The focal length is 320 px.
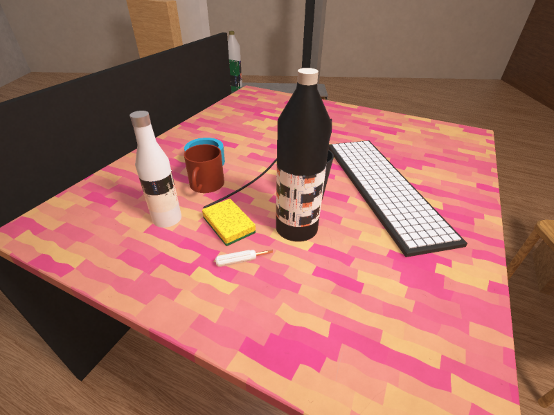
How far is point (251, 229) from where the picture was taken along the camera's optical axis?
0.636m

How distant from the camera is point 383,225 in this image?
0.668 m

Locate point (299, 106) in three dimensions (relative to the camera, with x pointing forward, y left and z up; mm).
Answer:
(480, -34, 152)

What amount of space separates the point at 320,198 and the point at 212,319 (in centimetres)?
28.1

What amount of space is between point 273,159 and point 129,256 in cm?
44.8

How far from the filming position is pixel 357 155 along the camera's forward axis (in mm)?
867

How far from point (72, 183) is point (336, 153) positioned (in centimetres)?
71.7

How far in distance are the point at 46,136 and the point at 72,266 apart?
1.246 feet

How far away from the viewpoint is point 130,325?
50.9cm

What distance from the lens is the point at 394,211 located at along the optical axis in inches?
26.82

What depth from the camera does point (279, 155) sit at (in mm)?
539

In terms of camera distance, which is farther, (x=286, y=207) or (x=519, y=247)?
(x=519, y=247)

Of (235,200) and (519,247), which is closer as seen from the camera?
(235,200)

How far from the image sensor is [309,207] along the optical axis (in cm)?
58.0

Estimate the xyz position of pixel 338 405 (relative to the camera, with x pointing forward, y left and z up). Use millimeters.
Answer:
(406, -78, -252)

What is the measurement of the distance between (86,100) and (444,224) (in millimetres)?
908

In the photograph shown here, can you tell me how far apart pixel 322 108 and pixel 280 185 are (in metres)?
0.153

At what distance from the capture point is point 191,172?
0.724 metres

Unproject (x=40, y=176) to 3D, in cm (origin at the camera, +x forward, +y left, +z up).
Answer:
(77.7, 57.5, 7.5)

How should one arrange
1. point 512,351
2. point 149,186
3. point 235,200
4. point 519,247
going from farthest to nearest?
point 519,247 → point 235,200 → point 149,186 → point 512,351

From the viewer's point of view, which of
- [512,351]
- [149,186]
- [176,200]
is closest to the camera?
[512,351]

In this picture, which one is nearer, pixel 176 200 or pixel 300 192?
pixel 300 192

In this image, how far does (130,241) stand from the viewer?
0.625m
